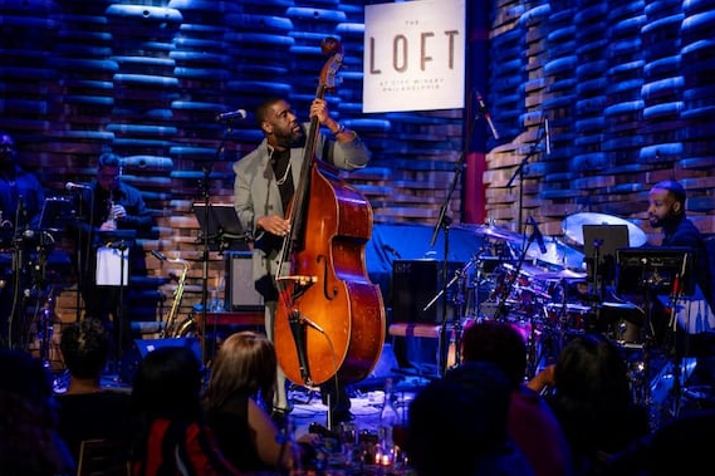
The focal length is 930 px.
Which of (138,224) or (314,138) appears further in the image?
(138,224)

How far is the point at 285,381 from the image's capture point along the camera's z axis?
6.52 m

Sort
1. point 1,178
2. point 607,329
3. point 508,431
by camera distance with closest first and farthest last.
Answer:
point 508,431 → point 607,329 → point 1,178

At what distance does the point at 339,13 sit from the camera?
35.1ft

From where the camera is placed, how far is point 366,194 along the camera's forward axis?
10766 mm

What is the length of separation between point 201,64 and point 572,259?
4.73 metres

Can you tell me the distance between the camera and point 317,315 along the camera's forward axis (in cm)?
607

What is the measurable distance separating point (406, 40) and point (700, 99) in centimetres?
320

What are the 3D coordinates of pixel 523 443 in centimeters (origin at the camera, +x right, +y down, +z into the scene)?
(58, 72, 323)

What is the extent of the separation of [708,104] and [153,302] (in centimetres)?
604

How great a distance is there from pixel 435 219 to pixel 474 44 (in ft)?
7.04

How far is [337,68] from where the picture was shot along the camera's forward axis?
6522 mm

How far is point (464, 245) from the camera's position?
411 inches

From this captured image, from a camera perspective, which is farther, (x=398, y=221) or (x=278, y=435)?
(x=398, y=221)

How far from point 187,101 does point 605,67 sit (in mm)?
4520

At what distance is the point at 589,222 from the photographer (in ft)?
25.9

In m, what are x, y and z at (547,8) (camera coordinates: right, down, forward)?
(2.05, -2.48, 10.03)

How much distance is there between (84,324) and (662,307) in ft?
15.4

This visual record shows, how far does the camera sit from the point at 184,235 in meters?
10.4

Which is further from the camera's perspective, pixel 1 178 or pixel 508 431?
pixel 1 178

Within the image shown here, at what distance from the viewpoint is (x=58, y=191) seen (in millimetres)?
10086

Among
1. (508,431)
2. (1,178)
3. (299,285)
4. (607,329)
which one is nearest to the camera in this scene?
(508,431)

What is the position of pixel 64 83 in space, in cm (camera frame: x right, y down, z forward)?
(-322, -170, 1021)
